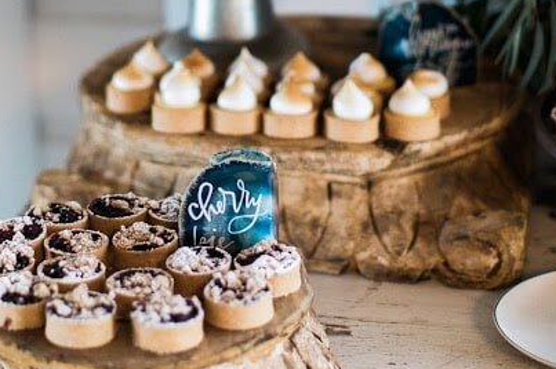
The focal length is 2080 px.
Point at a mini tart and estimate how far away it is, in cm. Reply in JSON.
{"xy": [80, 318], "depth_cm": 136.4}
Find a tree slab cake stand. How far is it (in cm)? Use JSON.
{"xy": [344, 183], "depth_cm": 160.9}
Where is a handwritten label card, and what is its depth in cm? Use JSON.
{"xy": [231, 201], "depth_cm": 145.9}
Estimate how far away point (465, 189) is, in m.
1.636
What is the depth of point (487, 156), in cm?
165.8
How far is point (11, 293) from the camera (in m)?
1.397
